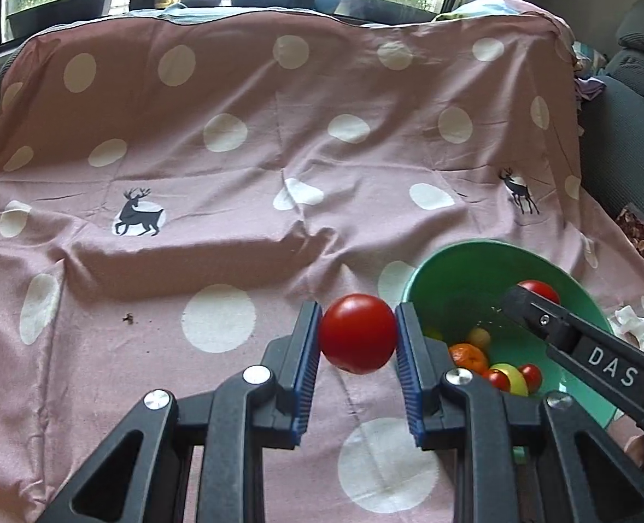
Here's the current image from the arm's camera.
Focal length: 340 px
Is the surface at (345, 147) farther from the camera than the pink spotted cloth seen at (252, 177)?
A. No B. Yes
B
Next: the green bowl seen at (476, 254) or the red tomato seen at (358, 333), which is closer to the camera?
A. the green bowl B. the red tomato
B
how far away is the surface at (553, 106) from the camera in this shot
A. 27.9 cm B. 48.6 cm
B
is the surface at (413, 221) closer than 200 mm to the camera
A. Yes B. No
B
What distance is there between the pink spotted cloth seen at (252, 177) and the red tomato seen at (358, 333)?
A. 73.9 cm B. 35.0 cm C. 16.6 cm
B
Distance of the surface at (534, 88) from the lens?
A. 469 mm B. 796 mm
A
